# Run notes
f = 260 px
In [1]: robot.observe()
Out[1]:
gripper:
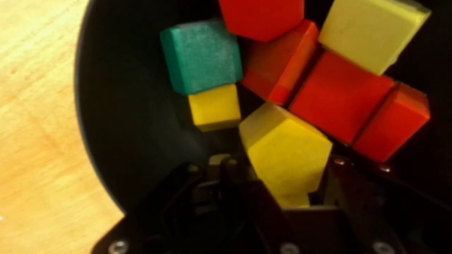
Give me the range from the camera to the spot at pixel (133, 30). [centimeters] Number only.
12.5

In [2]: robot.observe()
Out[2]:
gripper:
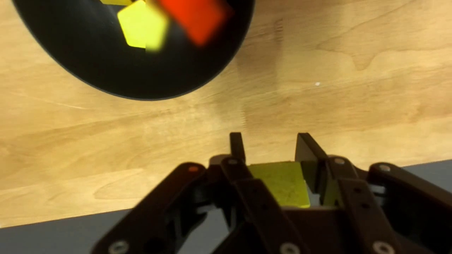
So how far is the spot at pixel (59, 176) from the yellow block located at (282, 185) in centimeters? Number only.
32.4

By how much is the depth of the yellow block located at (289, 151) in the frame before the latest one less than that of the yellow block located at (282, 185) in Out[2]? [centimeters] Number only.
3.2

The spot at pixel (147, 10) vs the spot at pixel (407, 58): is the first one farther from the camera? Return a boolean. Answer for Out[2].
false

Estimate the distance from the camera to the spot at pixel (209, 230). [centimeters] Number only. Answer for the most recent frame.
42.1

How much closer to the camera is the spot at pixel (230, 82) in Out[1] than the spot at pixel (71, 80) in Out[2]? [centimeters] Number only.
14.5

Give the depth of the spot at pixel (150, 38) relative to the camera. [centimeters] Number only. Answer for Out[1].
13.5

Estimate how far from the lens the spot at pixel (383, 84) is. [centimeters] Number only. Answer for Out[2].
29.5

